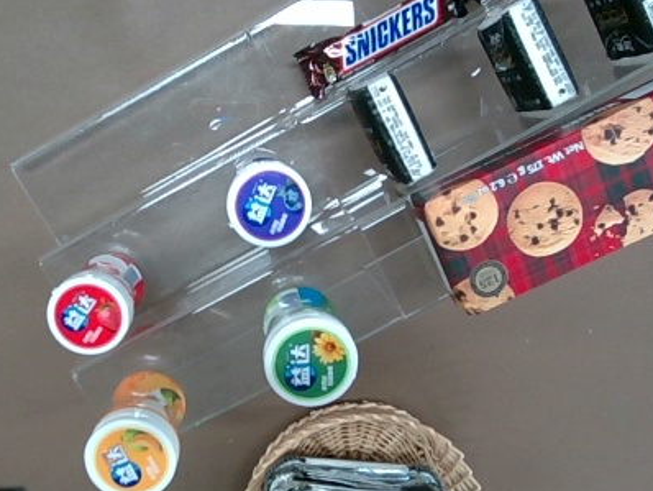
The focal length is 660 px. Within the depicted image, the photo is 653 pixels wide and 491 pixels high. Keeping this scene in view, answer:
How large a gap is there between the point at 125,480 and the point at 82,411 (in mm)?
234

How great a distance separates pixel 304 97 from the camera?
21.79 inches

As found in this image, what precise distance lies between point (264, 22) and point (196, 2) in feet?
0.193

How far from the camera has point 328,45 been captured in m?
0.441

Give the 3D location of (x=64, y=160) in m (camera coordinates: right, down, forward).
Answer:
(-0.224, -0.073, 0.541)

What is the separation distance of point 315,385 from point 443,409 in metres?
0.280

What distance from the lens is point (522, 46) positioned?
0.418 meters

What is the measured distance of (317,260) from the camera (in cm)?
57.1

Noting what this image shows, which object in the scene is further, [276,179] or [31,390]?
[31,390]

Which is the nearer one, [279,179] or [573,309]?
[279,179]

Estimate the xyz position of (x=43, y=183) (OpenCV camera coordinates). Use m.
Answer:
(-0.244, -0.054, 0.545)

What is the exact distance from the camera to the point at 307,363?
0.379 meters

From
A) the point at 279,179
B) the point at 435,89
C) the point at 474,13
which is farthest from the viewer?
the point at 435,89

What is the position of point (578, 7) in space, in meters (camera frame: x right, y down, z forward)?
(0.199, -0.190, 0.553)

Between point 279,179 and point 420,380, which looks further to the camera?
point 420,380

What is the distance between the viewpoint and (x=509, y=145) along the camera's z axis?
42.7 cm

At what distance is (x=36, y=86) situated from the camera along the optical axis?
532 millimetres

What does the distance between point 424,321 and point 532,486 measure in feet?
0.674

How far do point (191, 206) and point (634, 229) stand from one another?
0.337 m

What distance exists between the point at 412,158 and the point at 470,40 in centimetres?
18.1

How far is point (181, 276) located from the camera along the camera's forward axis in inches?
22.52

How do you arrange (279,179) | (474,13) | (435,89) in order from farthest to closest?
(435,89) → (474,13) → (279,179)

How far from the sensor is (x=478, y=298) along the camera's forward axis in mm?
413
